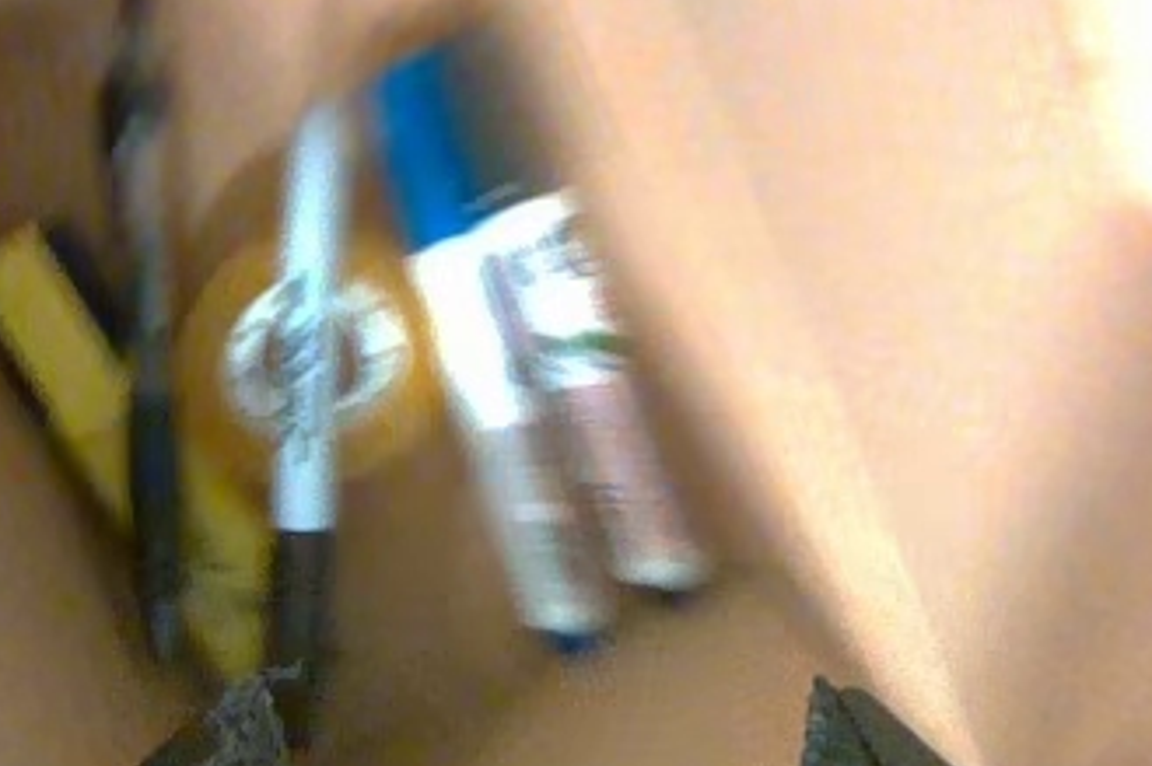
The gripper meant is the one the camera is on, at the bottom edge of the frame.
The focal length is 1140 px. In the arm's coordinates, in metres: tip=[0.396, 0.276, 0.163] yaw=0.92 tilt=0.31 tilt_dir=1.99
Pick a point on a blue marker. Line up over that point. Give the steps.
Blue marker: pixel (470, 302)
Where the gripper would land: (444, 373)
Gap right in the picture ≈ 0.006 m
Gap up in the picture ≈ 0.016 m
Picture right, in the arm's axes = (cos(yaw), sin(yaw)) = (cos(0.92), sin(0.92)) = (0.606, 0.796)
Picture up, in the arm's axes = (-sin(yaw), cos(yaw)) = (-0.796, 0.606)
Move = gap right × picture right + gap up × picture up = 0.006 × (0.606, 0.796) + 0.016 × (-0.796, 0.606) = (-0.009, 0.014) m
Target = tip + move = (0.396, 0.276) + (-0.009, 0.014) = (0.387, 0.290) m
Length of the move = √((-0.009)² + 0.014²) = 0.017 m
Already lined up (within 0.02 m)? 0.017 < 0.02, so yes
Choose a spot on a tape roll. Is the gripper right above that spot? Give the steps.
Tape roll: pixel (372, 351)
Where the gripper would land: (444, 373)
Gap right in the picture ≈ -0.015 m
Gap up in the picture ≈ 0.005 m
Picture right, in the arm's axes = (cos(yaw), sin(yaw)) = (cos(0.92), sin(0.92)) = (0.606, 0.796)
Picture up, in the arm's axes = (-sin(yaw), cos(yaw)) = (-0.796, 0.606)
Move = gap right × picture right + gap up × picture up = -0.015 × (0.606, 0.796) + 0.005 × (-0.796, 0.606) = (-0.013, -0.009) m
Target = tip + move = (0.396, 0.276) + (-0.013, -0.009) = (0.383, 0.267) m
Length of the move = √((-0.013)² + (-0.009)²) = 0.016 m
Lined up (within 0.02 m)? 0.016 < 0.02, so yes
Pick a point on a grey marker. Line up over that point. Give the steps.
Grey marker: pixel (614, 456)
Where the gripper would land: (444, 373)
Gap right in the picture ≈ 0.040 m
Gap up in the picture ≈ -0.023 m
Picture right, in the arm's axes = (cos(yaw), sin(yaw)) = (cos(0.92), sin(0.92)) = (0.606, 0.796)
Picture up, in the arm's axes = (-sin(yaw), cos(yaw)) = (-0.796, 0.606)
Move = gap right × picture right + gap up × picture up = 0.040 × (0.606, 0.796) + (-0.023) × (-0.796, 0.606) = (0.043, 0.018) m
Target = tip + move = (0.396, 0.276) + (0.043, 0.018) = (0.439, 0.294) m
Length of the move = √(0.043² + 0.018²) = 0.047 m
Already lined up (within 0.02 m)? 0.047 ≥ 0.02, so no
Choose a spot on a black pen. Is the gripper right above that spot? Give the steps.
Black pen: pixel (141, 299)
Where the gripper would land: (444, 373)
Gap right in the picture ≈ -0.063 m
Gap up in the picture ≈ 0.018 m
Picture right, in the arm's axes = (cos(yaw), sin(yaw)) = (cos(0.92), sin(0.92)) = (0.606, 0.796)
Picture up, in the arm's axes = (-sin(yaw), cos(yaw)) = (-0.796, 0.606)
Move = gap right × picture right + gap up × picture up = -0.063 × (0.606, 0.796) + 0.018 × (-0.796, 0.606) = (-0.053, -0.039) m
Target = tip + move = (0.396, 0.276) + (-0.053, -0.039) = (0.343, 0.237) m
Length of the move = √((-0.053)² + (-0.039)²) = 0.066 m
Lined up (within 0.02 m)? 0.066 ≥ 0.02, so no
